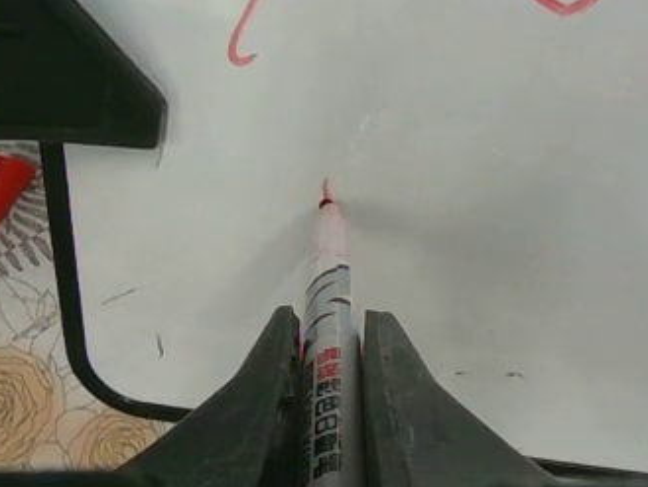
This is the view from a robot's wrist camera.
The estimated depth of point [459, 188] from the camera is 20.1 cm.
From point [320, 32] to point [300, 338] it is 7.3 cm.
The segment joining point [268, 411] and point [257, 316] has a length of 12.8 cm.
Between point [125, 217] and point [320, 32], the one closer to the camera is point [320, 32].
